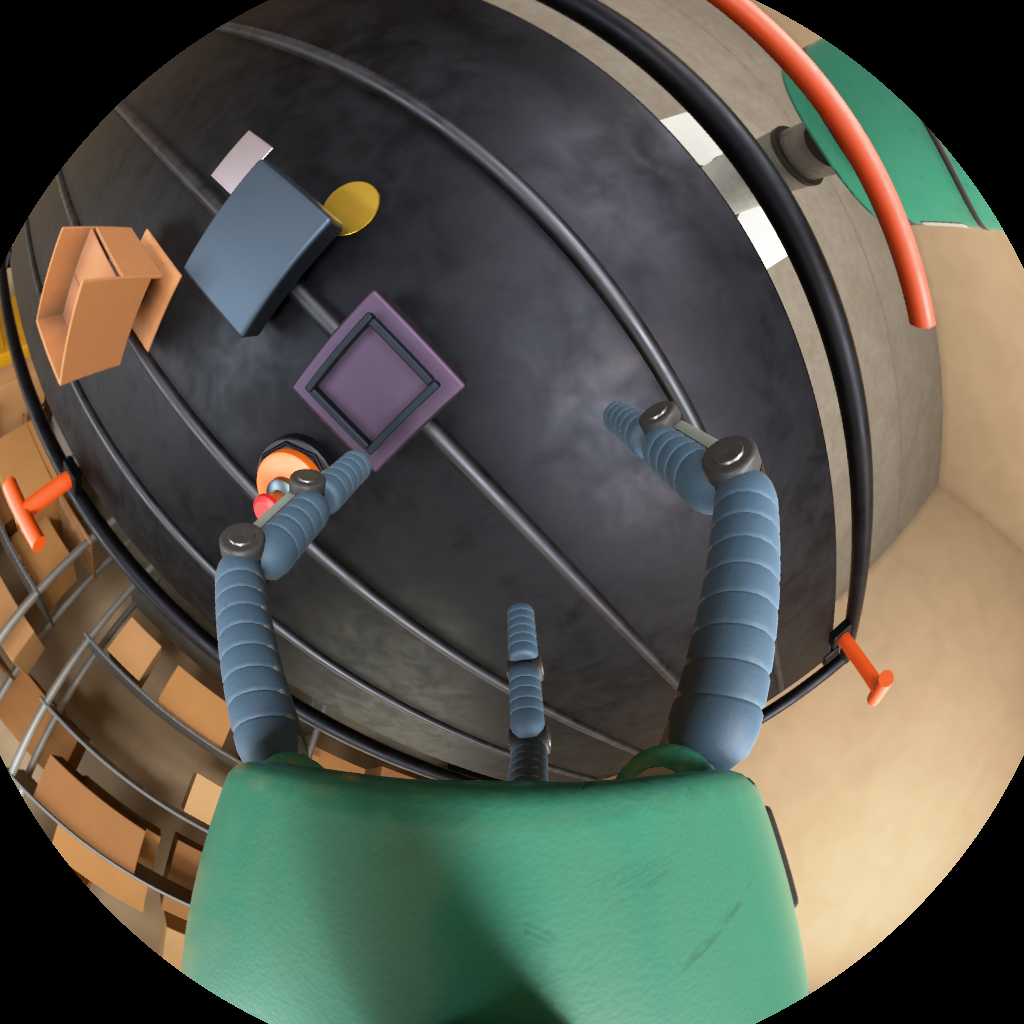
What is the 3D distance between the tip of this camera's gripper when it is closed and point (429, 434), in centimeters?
19.9

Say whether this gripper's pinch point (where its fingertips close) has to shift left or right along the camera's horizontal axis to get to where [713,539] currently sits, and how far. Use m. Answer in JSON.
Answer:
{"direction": "right", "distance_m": 0.047}

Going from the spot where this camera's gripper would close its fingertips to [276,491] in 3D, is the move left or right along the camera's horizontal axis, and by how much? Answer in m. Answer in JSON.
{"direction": "left", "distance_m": 0.250}

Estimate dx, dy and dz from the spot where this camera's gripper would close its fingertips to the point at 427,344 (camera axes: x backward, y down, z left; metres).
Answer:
(-0.101, -0.144, 0.066)

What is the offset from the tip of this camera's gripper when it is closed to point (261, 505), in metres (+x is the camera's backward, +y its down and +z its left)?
(-0.120, -0.004, 0.251)

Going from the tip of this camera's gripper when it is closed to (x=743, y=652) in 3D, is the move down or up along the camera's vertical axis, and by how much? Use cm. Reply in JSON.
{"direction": "down", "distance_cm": 2.3}

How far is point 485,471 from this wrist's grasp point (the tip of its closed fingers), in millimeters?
204

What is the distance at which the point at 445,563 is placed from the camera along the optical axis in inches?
16.97

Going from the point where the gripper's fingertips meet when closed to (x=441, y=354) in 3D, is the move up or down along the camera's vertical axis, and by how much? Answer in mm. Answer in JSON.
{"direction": "up", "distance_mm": 139}

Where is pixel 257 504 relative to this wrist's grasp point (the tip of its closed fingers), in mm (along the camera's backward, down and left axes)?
(-119, -5, 256)

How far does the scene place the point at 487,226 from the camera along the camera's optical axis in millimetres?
246

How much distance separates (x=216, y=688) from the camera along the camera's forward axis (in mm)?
1856

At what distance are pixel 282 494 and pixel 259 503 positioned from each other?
0.033 metres

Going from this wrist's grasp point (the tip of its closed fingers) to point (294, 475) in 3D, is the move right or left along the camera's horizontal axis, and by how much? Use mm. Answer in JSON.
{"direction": "left", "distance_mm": 75}

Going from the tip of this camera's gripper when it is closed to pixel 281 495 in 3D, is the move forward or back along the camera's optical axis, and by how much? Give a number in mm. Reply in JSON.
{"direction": "forward", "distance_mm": 147}

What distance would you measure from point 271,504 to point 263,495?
14mm

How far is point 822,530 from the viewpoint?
0.435 m

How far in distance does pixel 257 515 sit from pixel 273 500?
29mm

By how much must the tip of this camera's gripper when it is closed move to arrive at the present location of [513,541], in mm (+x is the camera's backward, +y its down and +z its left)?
(-250, 39, -9)

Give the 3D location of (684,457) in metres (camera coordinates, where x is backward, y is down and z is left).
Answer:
(-0.081, -0.014, -0.045)
